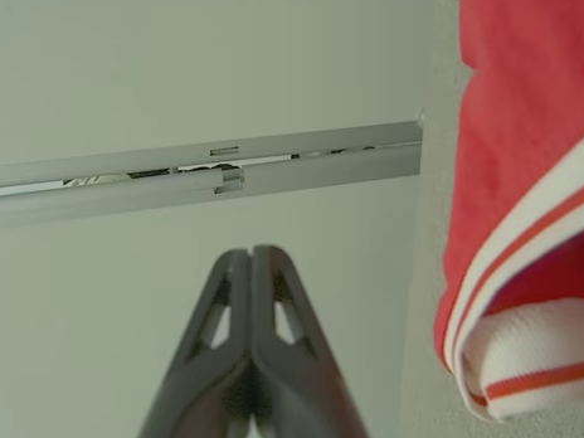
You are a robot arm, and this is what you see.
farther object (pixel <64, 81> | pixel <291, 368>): Pixel <64, 81>.
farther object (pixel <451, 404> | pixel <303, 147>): Pixel <303, 147>.
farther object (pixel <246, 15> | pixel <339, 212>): Pixel <339, 212>.
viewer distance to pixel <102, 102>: 685 mm.
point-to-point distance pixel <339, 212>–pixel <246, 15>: 275 mm.
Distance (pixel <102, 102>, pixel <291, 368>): 657 mm.
